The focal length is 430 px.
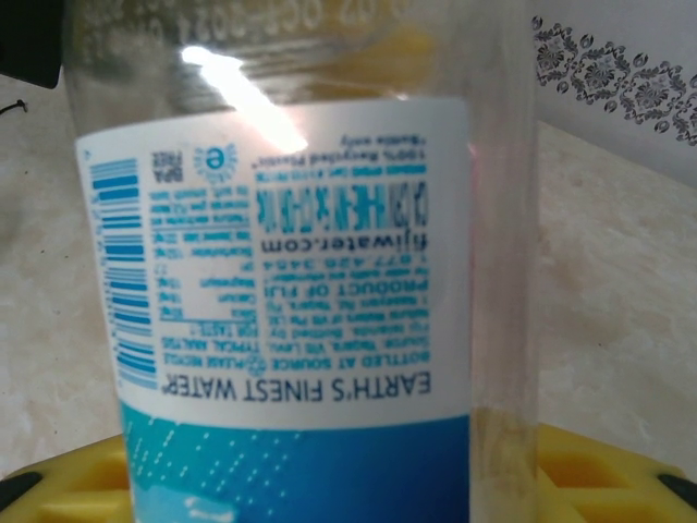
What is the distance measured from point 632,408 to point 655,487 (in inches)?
13.26

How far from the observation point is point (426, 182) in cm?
5.0

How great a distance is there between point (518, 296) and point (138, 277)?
0.380m

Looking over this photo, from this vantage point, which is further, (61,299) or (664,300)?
(664,300)

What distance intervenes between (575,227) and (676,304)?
4.48 inches

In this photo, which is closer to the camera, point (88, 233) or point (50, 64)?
point (50, 64)

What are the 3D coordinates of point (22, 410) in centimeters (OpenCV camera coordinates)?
(-23.1, 10.2, 30.0)

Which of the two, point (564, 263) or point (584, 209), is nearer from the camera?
point (564, 263)

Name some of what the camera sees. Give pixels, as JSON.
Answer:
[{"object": "clear plastic bottle", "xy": [295, 274]}]

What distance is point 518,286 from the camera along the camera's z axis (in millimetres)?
393

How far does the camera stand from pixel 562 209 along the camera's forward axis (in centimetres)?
45.5

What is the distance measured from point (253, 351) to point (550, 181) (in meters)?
0.502

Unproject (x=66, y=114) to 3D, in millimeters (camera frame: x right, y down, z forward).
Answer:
(-323, -173, 486)

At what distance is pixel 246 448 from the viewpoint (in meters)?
0.050

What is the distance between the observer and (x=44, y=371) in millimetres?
316

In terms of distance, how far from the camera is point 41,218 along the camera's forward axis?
399 millimetres

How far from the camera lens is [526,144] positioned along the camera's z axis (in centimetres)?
49.5

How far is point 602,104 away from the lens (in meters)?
0.504
